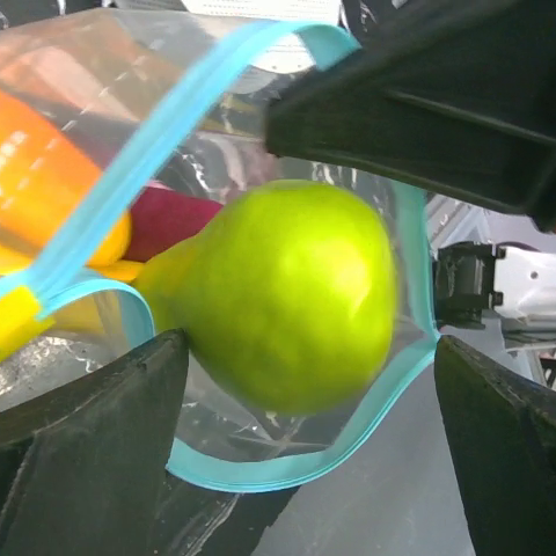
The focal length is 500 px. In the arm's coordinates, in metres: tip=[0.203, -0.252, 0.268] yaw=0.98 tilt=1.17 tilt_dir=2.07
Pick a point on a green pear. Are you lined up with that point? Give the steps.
Green pear: pixel (293, 284)
Spot straight below the gripper: (308, 342)
Gap right in the picture ≈ -0.018 m
Gap up in the picture ≈ 0.016 m
Picture right, in the arm's axes = (cos(yaw), sin(yaw)) = (cos(0.98), sin(0.98)) = (0.557, 0.830)
Picture up, in the arm's axes = (-sin(yaw), cos(yaw)) = (-0.830, 0.557)
Move = gap right × picture right + gap up × picture up = -0.018 × (0.557, 0.830) + 0.016 × (-0.830, 0.557) = (-0.023, -0.006) m
Target = tip + move = (0.203, -0.252) + (-0.023, -0.006) = (0.180, -0.258) m
Length of the move = √((-0.023)² + (-0.006)²) = 0.024 m
Lined up (within 0.02 m)? 0.024 ≥ 0.02, so no
